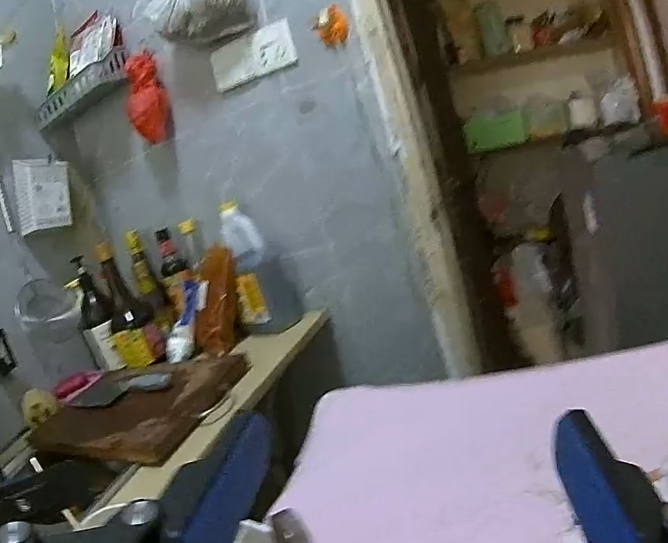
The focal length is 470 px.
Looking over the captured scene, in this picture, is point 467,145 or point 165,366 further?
point 467,145

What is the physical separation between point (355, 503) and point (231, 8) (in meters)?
0.782

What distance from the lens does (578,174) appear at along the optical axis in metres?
1.145

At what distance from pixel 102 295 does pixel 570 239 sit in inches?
54.73

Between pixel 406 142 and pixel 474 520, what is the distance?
2.044 ft

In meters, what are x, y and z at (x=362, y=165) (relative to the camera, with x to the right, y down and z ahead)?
(0.046, -0.185, 0.811)

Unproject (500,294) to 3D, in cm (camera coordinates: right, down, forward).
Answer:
(60.6, 8.2, 165.3)

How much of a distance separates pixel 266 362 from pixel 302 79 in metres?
0.487

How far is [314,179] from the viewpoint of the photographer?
2.773ft

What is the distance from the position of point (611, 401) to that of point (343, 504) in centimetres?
26.8

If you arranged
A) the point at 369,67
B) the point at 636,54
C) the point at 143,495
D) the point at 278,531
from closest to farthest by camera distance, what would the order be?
the point at 278,531, the point at 143,495, the point at 369,67, the point at 636,54

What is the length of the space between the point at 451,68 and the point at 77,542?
2.071 metres

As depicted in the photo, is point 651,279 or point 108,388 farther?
point 651,279

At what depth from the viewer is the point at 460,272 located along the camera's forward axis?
2.886 ft

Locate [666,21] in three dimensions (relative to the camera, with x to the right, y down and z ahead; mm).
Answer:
(1138, -929, 1203)

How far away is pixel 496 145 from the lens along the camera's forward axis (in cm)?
174.1

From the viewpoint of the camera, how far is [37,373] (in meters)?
0.832

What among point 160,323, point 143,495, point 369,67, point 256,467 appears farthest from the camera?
point 160,323

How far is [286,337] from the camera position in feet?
2.720

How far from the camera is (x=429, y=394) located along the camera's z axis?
0.494 m

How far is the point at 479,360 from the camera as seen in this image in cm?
90.6

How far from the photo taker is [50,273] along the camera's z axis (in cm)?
90.3

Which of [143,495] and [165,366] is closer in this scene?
[143,495]
